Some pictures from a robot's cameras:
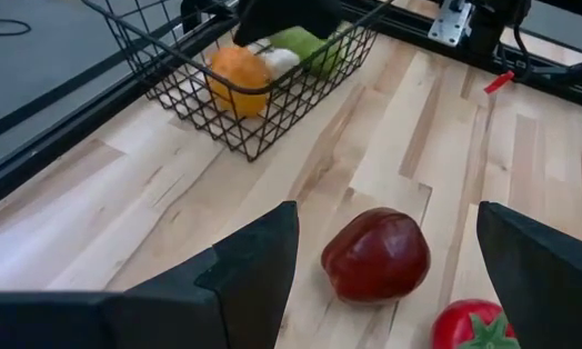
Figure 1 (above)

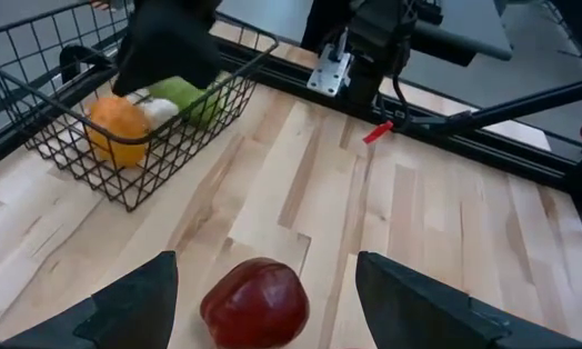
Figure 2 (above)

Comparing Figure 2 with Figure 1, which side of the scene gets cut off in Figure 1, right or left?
Right

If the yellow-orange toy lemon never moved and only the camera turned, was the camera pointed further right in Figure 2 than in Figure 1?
Yes

